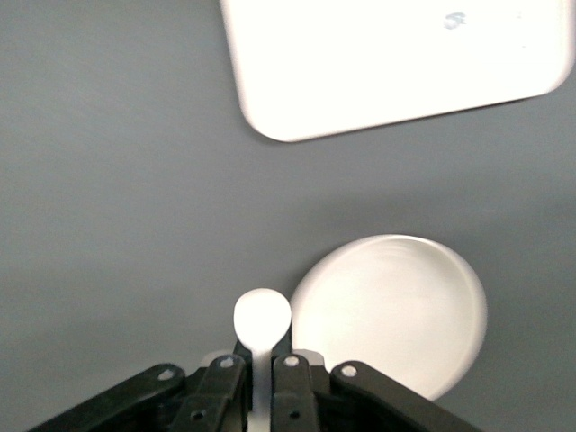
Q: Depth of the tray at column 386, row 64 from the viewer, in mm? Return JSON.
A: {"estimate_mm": 317}
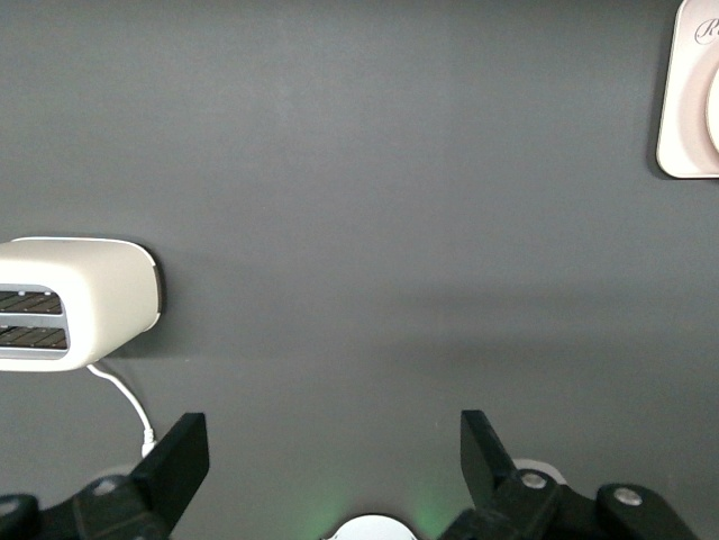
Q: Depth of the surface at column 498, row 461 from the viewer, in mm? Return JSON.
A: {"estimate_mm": 116}
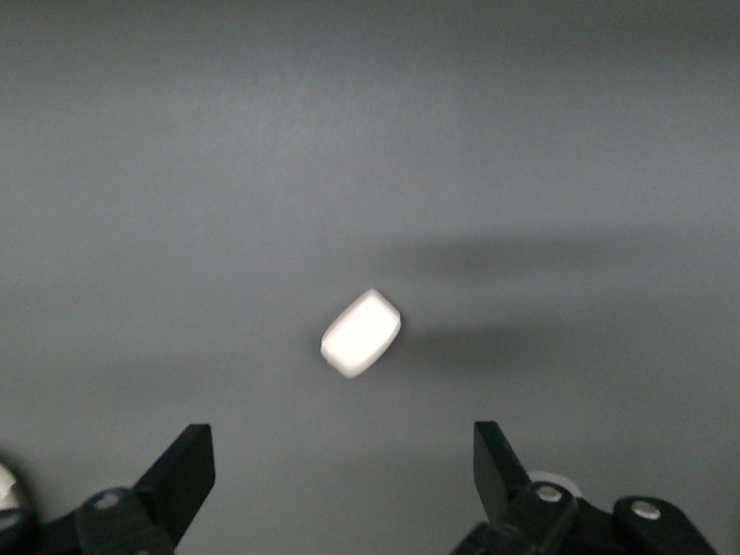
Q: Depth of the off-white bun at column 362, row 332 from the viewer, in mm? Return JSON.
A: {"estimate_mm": 349}
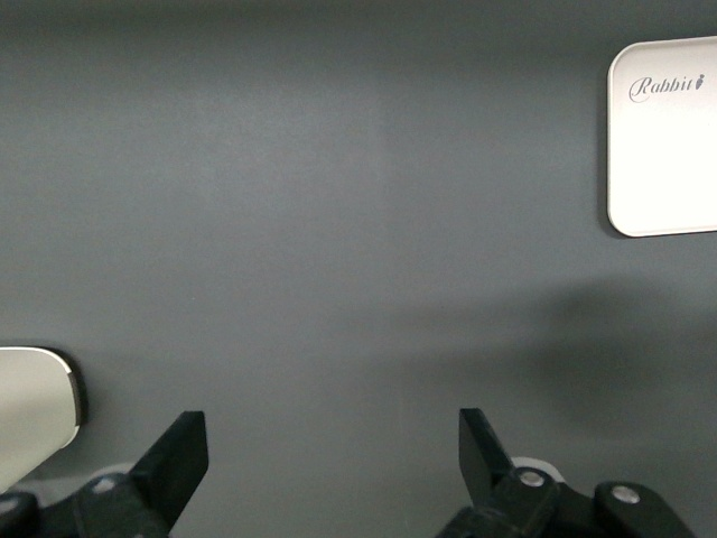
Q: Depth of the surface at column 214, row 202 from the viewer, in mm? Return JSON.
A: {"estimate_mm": 516}
